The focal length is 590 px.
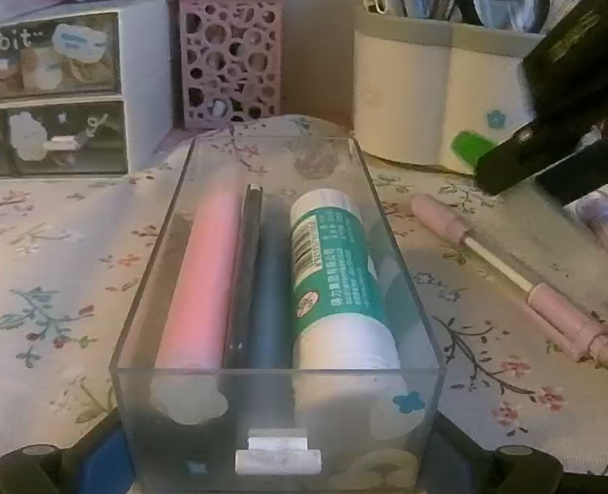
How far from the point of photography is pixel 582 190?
0.759 ft

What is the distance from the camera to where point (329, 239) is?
0.176 metres

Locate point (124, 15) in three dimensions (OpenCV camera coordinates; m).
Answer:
(-0.093, -0.123, 0.285)

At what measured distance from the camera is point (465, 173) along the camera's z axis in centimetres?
33.3

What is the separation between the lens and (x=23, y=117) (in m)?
0.303

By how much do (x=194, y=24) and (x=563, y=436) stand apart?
33.9 centimetres

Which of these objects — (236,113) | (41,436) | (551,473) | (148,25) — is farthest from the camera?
(236,113)

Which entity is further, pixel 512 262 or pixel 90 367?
pixel 512 262

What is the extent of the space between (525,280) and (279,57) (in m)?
0.234

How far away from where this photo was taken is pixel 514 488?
81mm

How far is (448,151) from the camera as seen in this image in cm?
33.2

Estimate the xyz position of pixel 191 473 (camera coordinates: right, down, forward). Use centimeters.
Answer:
(-2.5, 5.0, 12.3)

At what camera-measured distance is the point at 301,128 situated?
367 mm

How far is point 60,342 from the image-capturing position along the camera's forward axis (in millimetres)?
190

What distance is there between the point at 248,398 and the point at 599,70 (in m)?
0.144

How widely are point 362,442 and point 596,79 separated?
0.135 meters

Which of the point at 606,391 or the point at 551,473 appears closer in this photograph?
the point at 551,473
